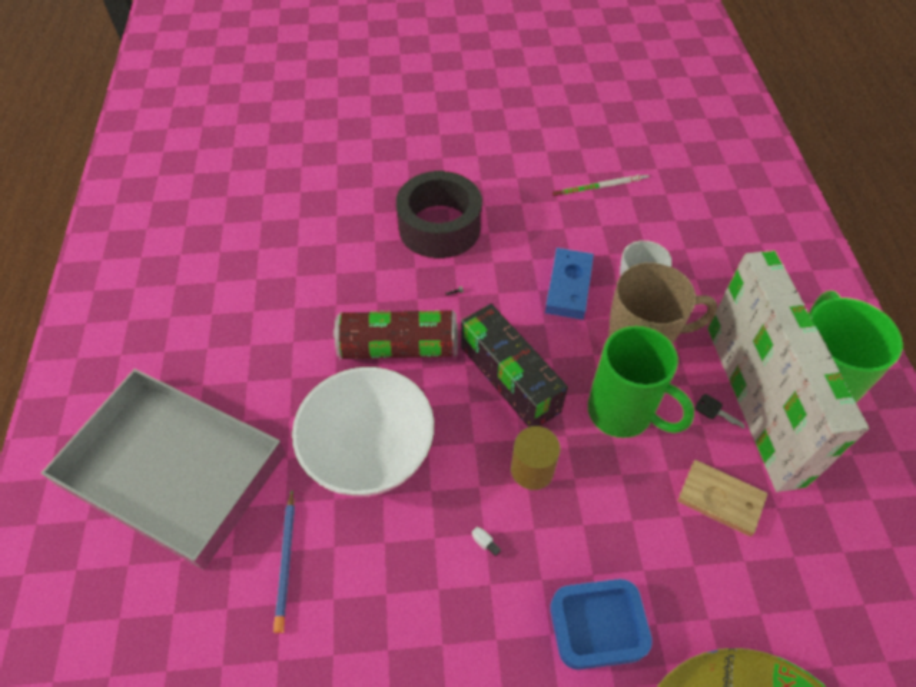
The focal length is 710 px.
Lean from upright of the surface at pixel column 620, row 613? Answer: Roughly 90°.
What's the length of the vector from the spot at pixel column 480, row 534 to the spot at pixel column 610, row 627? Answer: Roughly 14 cm.
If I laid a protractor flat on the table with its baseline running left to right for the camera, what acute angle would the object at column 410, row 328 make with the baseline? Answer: Roughly 1°.
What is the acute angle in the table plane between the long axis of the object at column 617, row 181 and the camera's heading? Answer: Roughly 76°.
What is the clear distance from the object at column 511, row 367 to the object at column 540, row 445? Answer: Roughly 2 cm.
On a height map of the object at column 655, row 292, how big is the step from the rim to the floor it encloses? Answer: Roughly 9 cm.
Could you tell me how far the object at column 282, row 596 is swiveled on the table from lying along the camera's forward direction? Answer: Roughly 2°.
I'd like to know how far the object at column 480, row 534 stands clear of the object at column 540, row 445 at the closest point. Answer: Roughly 6 cm.
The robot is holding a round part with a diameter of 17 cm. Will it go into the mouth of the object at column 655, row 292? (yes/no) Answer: No.
